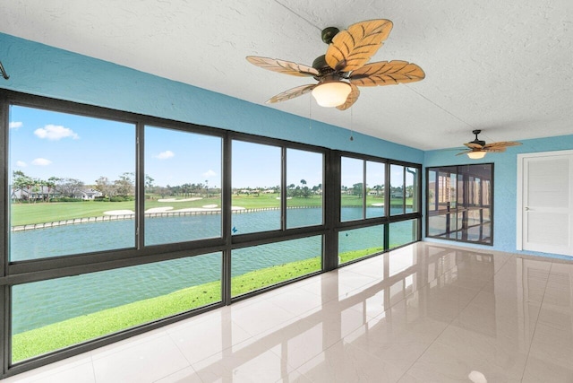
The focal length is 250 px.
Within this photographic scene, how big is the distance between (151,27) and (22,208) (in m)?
1.89

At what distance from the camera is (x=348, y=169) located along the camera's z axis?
16.9 ft

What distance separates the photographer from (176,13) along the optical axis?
1.75 metres

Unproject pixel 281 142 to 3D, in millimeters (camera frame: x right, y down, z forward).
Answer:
(-76, -764, 3887)

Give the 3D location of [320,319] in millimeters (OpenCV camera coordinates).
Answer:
(385, 1466, 2867)

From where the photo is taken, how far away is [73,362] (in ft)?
7.13

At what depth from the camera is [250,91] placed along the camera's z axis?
121 inches

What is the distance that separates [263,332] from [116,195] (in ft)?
6.88

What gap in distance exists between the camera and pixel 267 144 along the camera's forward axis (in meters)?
3.75

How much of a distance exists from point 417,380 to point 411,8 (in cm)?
270

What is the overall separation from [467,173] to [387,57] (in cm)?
617

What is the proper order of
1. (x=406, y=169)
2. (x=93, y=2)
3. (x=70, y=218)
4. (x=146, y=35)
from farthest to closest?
(x=406, y=169) > (x=70, y=218) > (x=146, y=35) > (x=93, y=2)

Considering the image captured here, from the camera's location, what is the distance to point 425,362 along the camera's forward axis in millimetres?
2143

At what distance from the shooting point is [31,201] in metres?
2.20

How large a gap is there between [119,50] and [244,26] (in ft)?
3.90

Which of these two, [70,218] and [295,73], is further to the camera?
[70,218]

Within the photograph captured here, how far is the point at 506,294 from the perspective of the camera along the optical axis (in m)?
3.52

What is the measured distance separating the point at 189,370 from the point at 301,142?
3264mm

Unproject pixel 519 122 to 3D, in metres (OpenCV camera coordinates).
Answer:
(4.06, -1.20, 4.36)

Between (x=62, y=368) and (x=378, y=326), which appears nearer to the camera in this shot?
(x=62, y=368)

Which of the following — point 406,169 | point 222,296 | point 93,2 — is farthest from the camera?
point 406,169

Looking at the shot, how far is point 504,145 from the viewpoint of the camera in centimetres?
438
